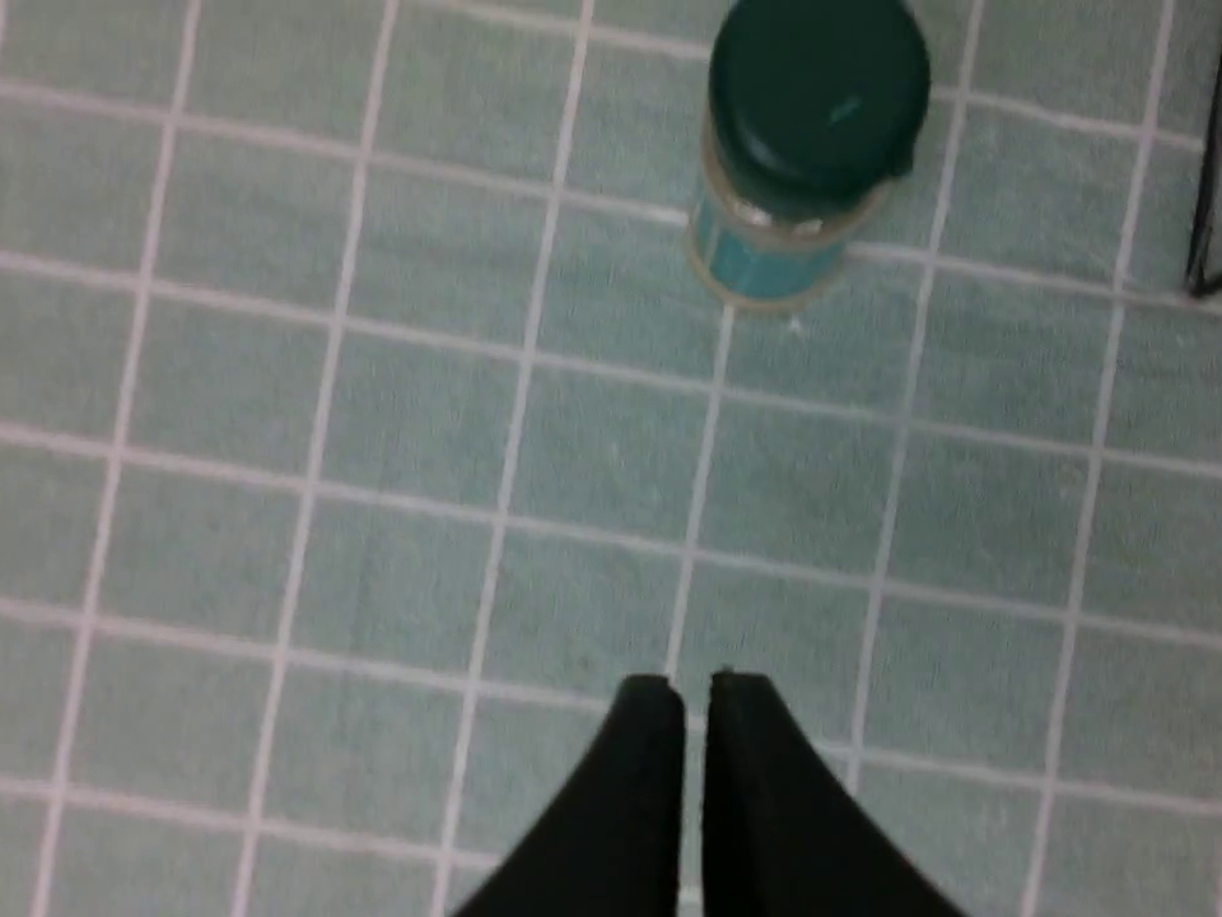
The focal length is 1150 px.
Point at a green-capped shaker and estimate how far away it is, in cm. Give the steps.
Position in the image: (801, 154)
Endpoints: (703, 139), (911, 166)
Apparent size = sqrt((911 - 703)^2 + (166 - 139)^2) = 210 px
Physical size ≈ 3.5 cm
Depth = focal length * physical size / apparent size = 1150 * 3.5 / 210 = 19.2 cm
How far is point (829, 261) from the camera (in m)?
0.24
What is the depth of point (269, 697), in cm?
28.4
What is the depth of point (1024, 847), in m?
0.28
